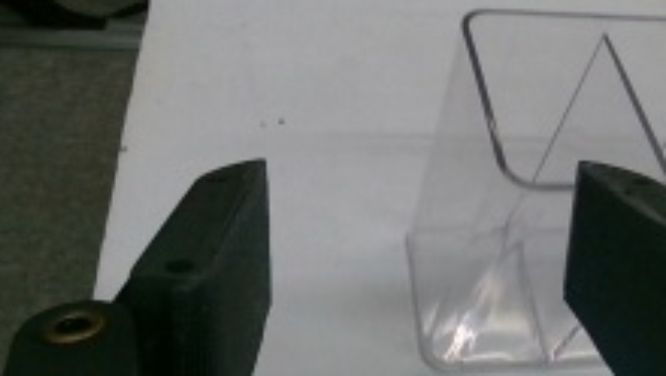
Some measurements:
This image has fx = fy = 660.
Q1. Depth estimate for point (92,34), please. I need it in mm. Answer in JSON.
A1. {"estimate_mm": 1272}

Q2. Of the two, point (77,150) and point (164,298), which is closest to the camera? Answer in JSON.
A2. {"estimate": "point (164,298)"}

Q3. Work out how far point (373,225) is from the camera's viewpoint. I need it in mm. Answer in JSON.
A3. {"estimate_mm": 256}

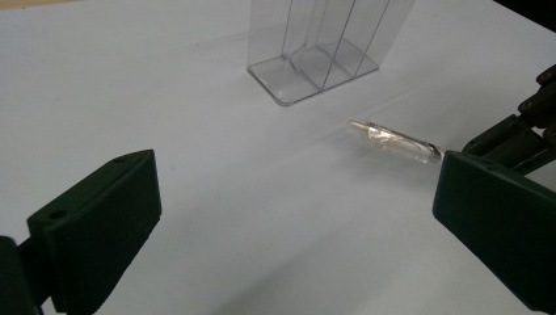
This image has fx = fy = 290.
Q4. Depth estimate for point (508,108), please. I need it in mm. Answer in JSON.
A4. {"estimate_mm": 285}

Q5. Of the two, point (336,196) and point (210,47), which is closest to the camera? Answer in JSON.
A5. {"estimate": "point (336,196)"}

Q6. Work out how far point (198,110) is from the camera's viewpoint. I need it in mm. Answer in JSON.
A6. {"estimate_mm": 217}

